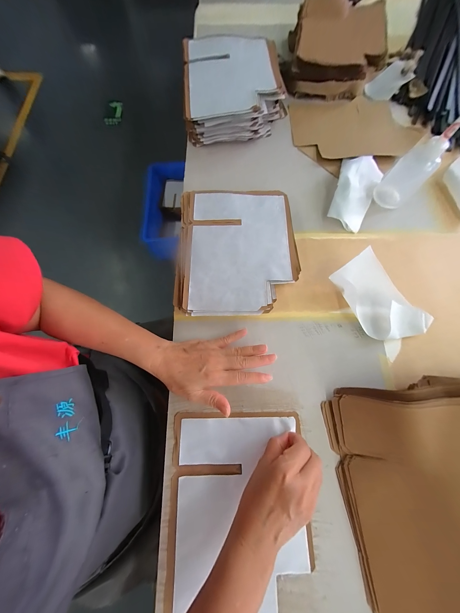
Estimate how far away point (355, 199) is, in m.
0.405
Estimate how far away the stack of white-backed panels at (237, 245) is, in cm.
37.8
